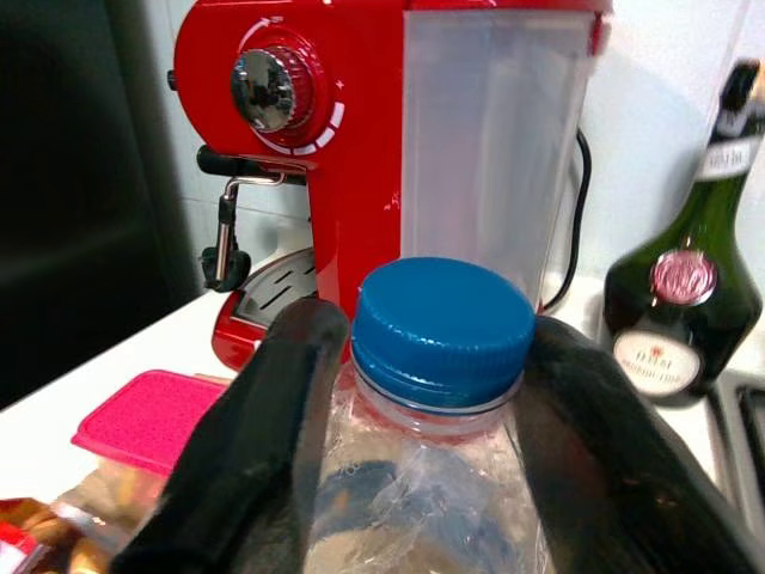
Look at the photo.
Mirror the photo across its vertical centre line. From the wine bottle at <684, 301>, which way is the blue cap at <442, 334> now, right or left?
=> right
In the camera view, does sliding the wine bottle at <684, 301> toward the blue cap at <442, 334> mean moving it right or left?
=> left
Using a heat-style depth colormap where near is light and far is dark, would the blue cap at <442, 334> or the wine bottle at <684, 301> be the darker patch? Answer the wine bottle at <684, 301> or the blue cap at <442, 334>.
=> the wine bottle
